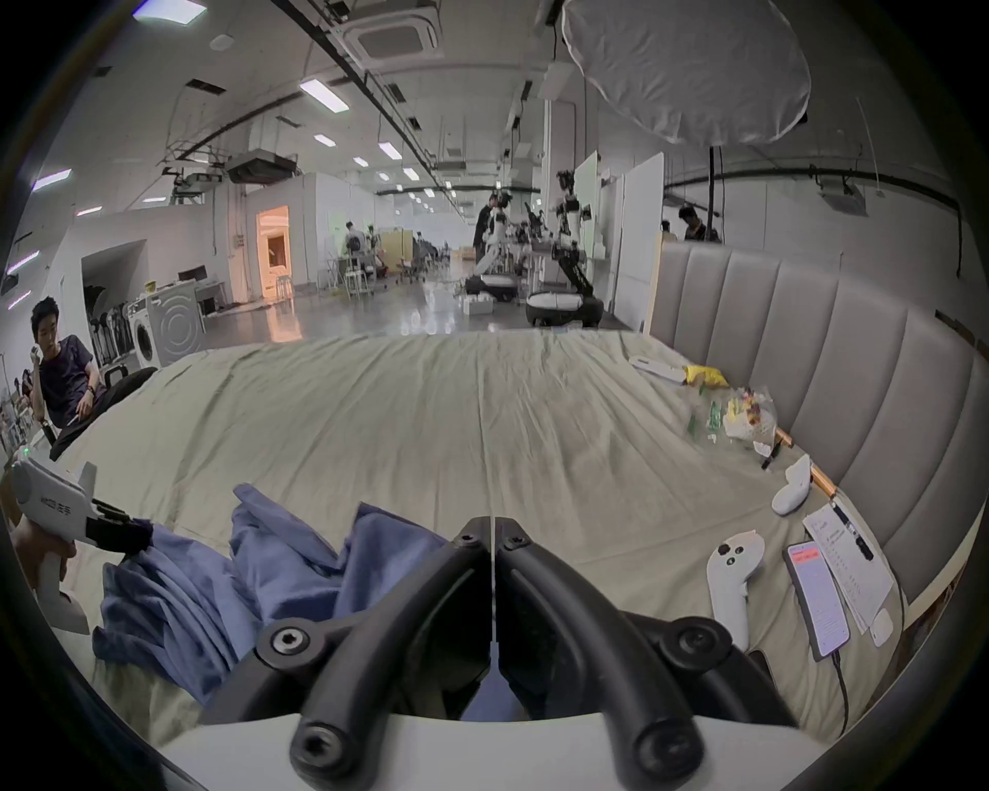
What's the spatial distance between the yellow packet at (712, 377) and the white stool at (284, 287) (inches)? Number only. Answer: 287.6
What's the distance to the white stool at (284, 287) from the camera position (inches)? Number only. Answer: 201.1
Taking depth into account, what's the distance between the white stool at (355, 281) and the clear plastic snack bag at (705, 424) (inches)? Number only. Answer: 212.7
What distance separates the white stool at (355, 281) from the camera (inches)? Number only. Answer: 178.9
